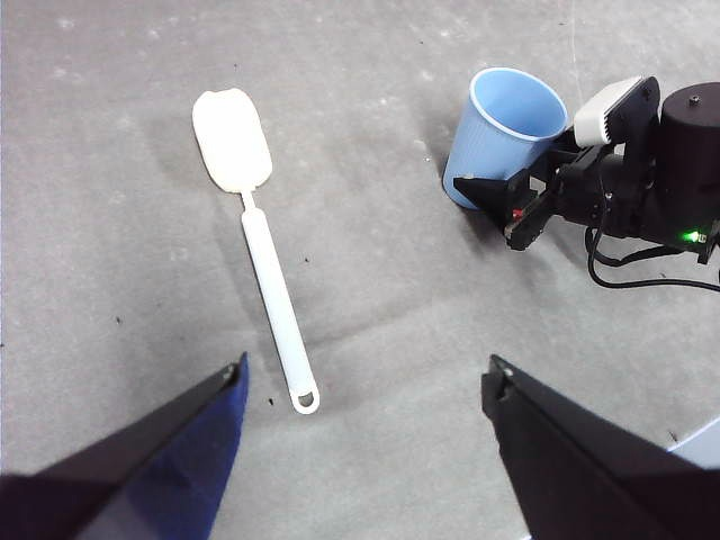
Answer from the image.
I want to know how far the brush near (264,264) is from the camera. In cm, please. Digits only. 38.9
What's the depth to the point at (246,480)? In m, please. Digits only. 0.329
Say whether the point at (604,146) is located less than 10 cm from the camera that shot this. no
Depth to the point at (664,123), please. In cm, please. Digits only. 31.5
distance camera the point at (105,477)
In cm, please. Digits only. 7.7
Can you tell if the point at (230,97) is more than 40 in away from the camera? no
